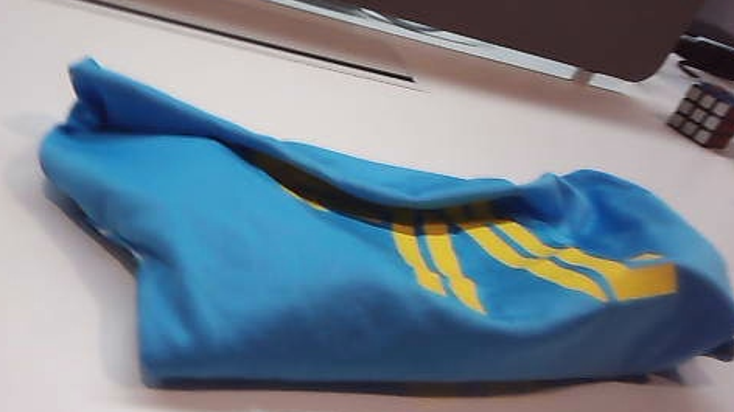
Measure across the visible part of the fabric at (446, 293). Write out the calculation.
Actual size ≈ 34.3 cm
Edge pixels: (86, 214), (708, 351)
Size in pixels = √((708 − 86)² + (351 − 214)²) = 637 px
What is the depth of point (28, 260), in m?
0.320
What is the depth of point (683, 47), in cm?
131.5
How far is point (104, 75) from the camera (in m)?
0.382
